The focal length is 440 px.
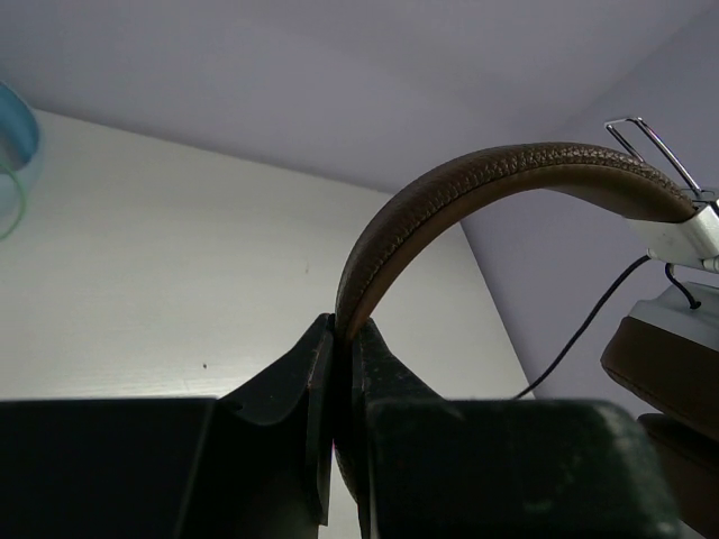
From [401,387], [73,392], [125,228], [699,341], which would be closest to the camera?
[401,387]

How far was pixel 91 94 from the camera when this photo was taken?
20.39 inches

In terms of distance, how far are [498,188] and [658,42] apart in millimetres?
843

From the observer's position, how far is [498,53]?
0.646 meters

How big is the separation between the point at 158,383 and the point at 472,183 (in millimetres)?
424

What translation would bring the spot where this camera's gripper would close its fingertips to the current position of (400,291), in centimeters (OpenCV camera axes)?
(7.0, 1.0, 59.7)

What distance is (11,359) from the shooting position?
376mm

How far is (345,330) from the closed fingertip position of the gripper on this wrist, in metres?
0.028

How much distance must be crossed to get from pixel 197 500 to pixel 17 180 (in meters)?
0.490

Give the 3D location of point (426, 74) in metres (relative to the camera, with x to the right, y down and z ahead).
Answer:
(0.094, -0.296, 0.643)

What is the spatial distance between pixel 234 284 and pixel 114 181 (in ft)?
0.607

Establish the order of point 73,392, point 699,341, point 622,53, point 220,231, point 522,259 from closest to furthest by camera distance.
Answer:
point 699,341 < point 73,392 < point 220,231 < point 622,53 < point 522,259

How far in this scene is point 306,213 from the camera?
0.696 meters

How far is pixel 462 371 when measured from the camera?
747 mm

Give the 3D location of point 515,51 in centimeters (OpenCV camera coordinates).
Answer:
(22.8, -33.6, 65.1)

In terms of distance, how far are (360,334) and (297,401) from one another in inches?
1.88

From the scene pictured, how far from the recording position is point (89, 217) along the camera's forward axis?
47.9cm

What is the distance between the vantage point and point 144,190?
0.536 meters

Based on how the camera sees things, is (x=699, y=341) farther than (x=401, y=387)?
Yes

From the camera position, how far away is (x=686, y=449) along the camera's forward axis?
15.4 centimetres

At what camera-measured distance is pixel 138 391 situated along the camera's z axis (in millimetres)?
426

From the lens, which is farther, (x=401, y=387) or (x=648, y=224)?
(x=648, y=224)

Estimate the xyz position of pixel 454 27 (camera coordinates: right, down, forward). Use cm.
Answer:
(12.3, -33.2, 58.3)

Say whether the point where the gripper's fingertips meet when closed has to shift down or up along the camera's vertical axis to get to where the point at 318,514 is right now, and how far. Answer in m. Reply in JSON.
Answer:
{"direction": "down", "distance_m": 0.030}

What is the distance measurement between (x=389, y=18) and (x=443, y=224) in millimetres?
526

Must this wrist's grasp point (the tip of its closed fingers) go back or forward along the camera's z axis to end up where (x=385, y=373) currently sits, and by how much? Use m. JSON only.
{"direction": "back", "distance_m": 0.057}

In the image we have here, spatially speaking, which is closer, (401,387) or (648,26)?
(401,387)
